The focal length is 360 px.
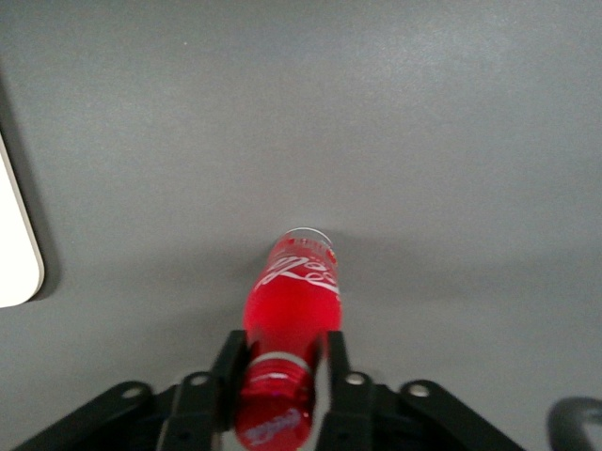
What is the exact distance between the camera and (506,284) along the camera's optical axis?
286 millimetres

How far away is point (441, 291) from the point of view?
290 millimetres

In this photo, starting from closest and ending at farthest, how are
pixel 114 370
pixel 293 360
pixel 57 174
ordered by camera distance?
pixel 293 360 < pixel 57 174 < pixel 114 370

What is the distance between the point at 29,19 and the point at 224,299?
254mm

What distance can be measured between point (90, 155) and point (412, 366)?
12.26 inches

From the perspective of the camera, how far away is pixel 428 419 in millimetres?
90

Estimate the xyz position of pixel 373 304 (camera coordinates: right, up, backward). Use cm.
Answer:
(5.6, -6.4, -29.4)

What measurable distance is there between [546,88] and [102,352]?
1.349ft

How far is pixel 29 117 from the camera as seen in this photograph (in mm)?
277

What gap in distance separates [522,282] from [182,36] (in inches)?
12.59

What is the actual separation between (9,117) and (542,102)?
0.399m

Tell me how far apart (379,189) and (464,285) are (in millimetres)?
104

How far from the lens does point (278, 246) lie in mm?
244

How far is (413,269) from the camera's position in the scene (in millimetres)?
287

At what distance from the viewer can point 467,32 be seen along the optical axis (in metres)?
0.252

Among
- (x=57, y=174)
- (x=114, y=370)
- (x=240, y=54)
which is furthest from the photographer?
(x=114, y=370)

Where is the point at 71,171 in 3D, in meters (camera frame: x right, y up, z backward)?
(-0.184, 0.043, -0.284)

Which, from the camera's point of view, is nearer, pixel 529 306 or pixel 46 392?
pixel 529 306

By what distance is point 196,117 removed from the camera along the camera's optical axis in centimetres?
27.2

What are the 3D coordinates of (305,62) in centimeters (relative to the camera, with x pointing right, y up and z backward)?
(0.0, 11.9, -26.1)

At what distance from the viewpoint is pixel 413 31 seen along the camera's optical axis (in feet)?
0.833

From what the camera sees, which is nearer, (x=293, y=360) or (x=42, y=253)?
(x=293, y=360)

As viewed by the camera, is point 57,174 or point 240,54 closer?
point 240,54
